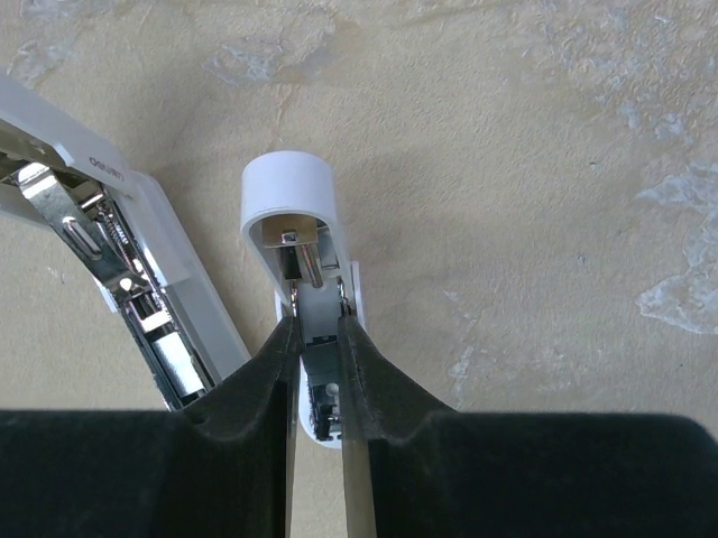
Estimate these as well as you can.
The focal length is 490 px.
Looking through the camera, pixel <258, 81> is about 16.7 cm away.
As for pixel <94, 289> and pixel <140, 244>, the farther away is pixel <94, 289>.
Between pixel <304, 464> and pixel <94, 289>, the distance is 10.3 cm.
The estimated depth of pixel <166, 225> from the camera is 16.1 cm.
Pixel <304, 464> is at a depth of 18.3 cm.
The actual distance between pixel <258, 81> and pixel <140, 244> is close to 6.9 cm.
Pixel <245, 138> has a depth from the camera of 16.9 cm.
